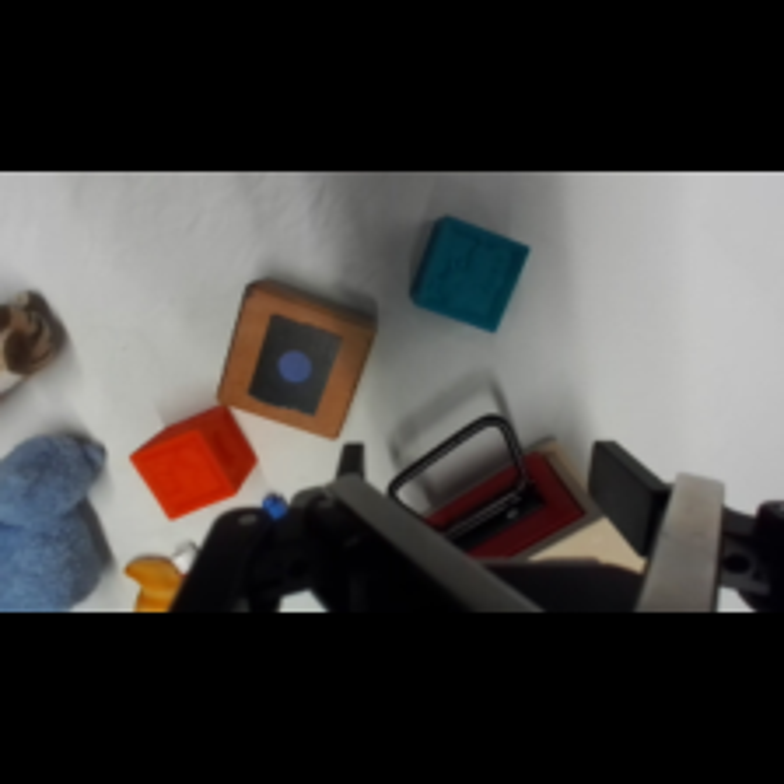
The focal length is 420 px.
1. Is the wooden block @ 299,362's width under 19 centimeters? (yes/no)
Yes
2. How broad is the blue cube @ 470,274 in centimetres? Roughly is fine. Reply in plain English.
6 centimeters wide.
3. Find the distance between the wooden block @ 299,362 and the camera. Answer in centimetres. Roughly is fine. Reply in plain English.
Looks like 28 centimeters.
